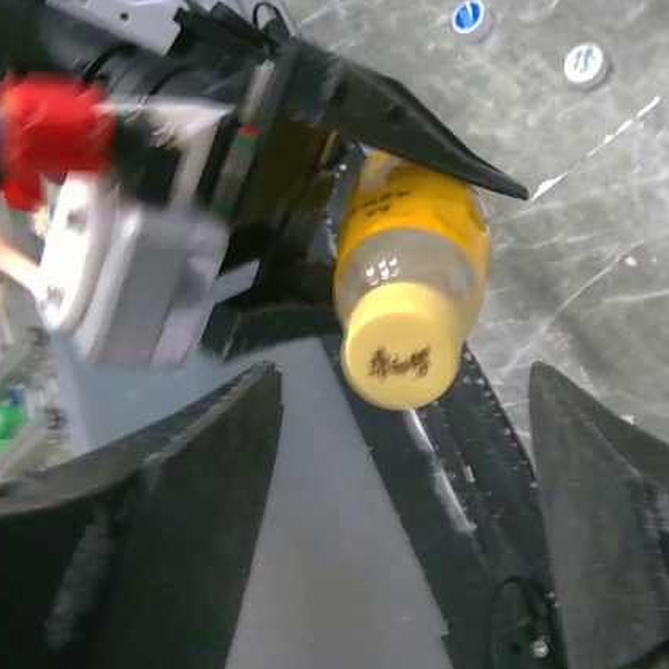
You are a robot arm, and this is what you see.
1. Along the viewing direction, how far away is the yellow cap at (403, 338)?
15.5 centimeters.
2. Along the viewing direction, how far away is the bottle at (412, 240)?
18.7 centimeters.
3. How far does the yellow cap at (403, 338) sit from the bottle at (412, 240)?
4.2 centimeters.
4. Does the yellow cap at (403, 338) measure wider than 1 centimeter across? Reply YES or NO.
YES.
